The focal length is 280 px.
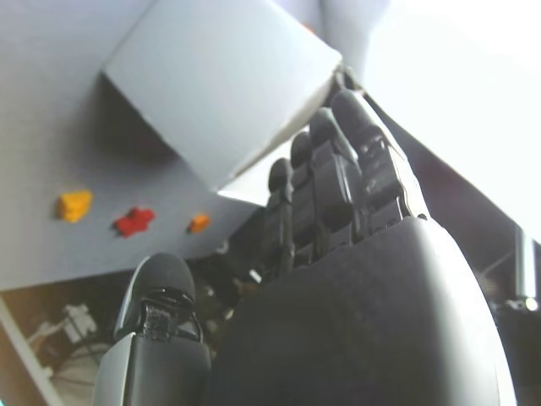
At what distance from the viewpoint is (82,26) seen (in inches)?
8.53

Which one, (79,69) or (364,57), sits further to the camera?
(364,57)

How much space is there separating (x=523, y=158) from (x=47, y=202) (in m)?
0.618

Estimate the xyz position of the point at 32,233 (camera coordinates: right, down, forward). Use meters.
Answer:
(-0.317, 0.021, 0.338)

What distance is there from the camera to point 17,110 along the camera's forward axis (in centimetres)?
22.8

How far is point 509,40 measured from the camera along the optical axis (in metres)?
0.278

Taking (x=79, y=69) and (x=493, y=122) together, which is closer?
(x=79, y=69)

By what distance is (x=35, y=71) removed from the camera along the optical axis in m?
0.216

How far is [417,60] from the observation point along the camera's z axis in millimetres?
370

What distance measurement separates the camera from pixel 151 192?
44.4 centimetres

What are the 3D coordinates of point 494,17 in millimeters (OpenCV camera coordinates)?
(203, -197, 268)

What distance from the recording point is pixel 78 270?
46.3cm

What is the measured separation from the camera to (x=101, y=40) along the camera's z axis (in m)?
0.234

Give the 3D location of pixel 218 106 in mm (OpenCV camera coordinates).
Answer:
(-55, -86, 218)

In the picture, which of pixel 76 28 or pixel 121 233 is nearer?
pixel 76 28

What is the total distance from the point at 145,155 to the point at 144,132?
4.0 centimetres

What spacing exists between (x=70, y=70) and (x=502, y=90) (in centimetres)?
45.3

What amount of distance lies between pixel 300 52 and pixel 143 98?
138mm

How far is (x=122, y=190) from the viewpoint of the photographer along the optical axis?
395 millimetres

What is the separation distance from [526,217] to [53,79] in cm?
65.7

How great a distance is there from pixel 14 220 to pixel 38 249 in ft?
0.246
